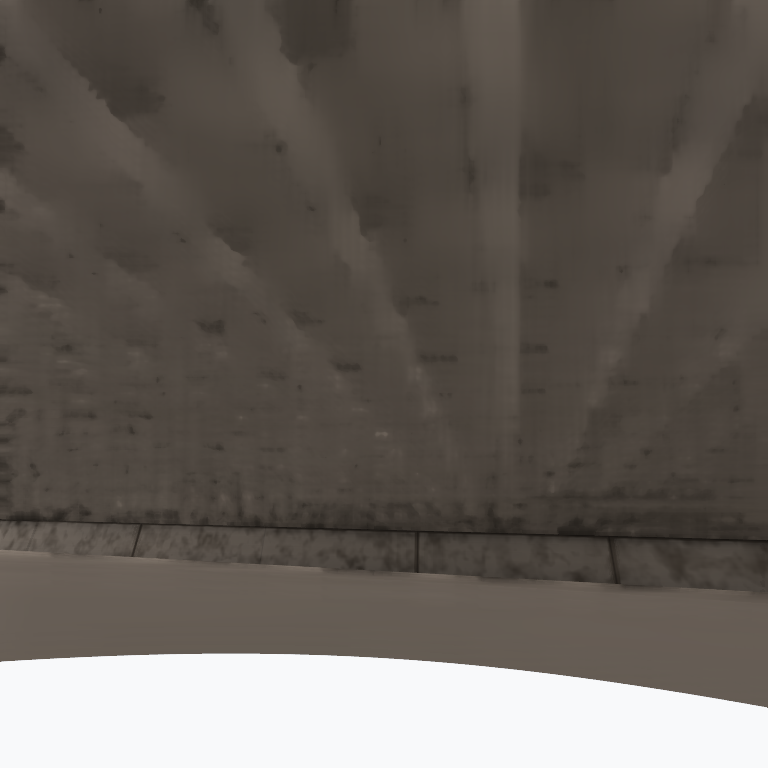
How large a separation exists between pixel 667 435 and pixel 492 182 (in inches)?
10.40

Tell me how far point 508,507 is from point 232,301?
1.870ft

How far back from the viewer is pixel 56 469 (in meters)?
0.522

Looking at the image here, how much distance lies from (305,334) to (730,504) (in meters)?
0.602

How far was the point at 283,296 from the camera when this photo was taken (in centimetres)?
16.0

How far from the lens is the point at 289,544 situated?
1.131 meters

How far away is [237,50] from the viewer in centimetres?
8.4

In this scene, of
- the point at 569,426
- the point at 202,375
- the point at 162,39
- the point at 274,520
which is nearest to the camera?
the point at 162,39

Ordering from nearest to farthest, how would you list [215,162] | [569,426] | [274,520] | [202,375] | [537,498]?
[215,162] < [202,375] < [569,426] < [537,498] < [274,520]

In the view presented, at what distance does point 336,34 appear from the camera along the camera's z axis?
8.1cm

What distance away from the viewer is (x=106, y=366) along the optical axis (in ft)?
0.750

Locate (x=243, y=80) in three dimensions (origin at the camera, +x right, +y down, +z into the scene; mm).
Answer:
(-31, -67, 89)

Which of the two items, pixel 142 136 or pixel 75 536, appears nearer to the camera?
pixel 142 136

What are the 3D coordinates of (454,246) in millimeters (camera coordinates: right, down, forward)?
(23, -45, 131)

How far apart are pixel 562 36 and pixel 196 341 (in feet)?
0.589

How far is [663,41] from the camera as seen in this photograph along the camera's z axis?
0.259 feet

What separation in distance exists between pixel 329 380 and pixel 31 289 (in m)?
0.136

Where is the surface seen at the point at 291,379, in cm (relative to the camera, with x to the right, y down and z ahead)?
(-5.3, -0.3, 23.2)

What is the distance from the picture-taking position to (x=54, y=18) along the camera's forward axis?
0.081 meters

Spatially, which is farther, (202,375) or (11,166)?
(202,375)

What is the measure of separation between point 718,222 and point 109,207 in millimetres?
182

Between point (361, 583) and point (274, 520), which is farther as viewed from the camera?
point (274, 520)

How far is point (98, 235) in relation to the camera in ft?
0.442
